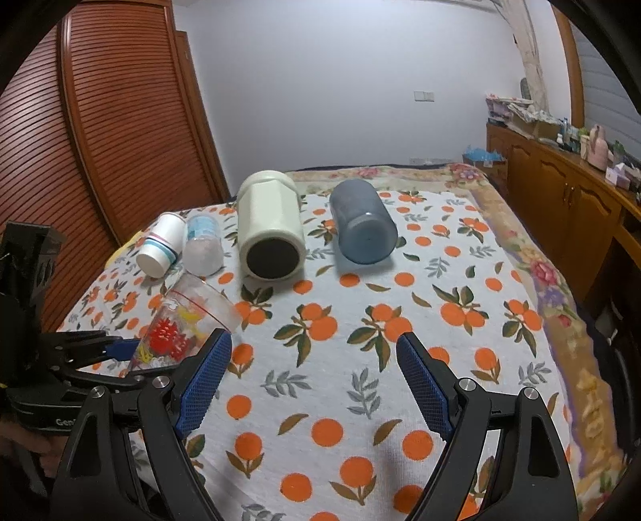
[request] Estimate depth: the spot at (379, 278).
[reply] 245 millimetres.
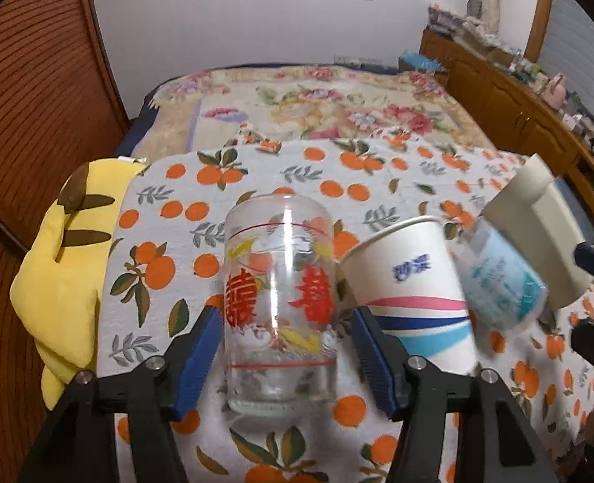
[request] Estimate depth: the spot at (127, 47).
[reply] 1152 millimetres.
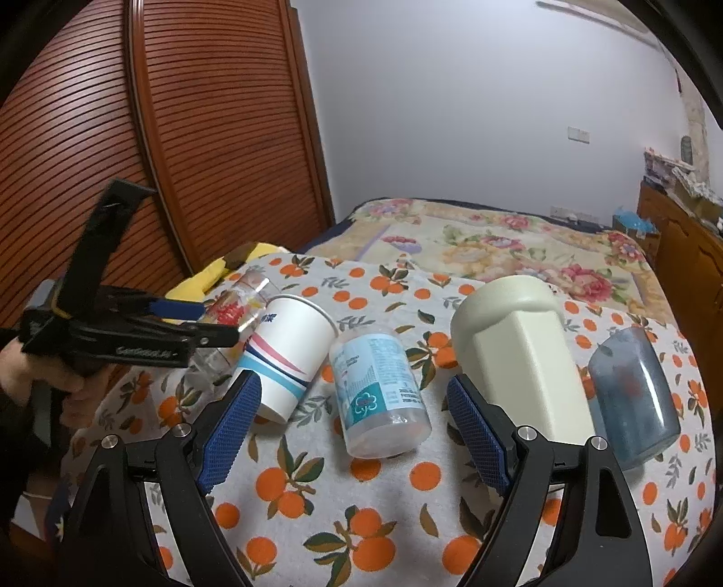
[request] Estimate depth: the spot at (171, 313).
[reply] 220 millimetres.
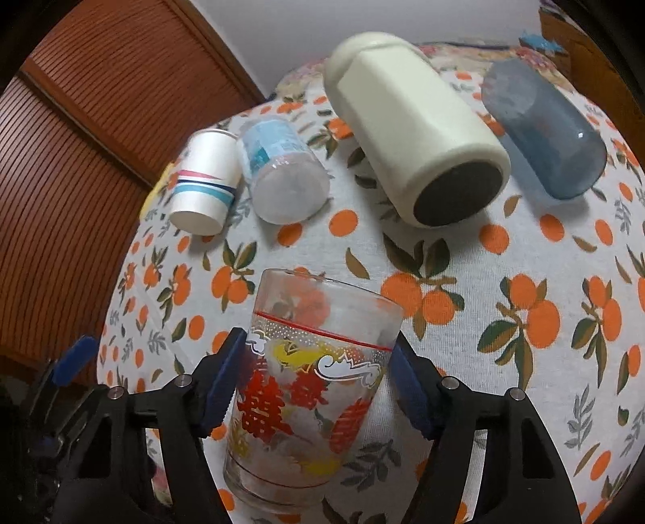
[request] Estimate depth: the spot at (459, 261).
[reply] 125 millimetres.
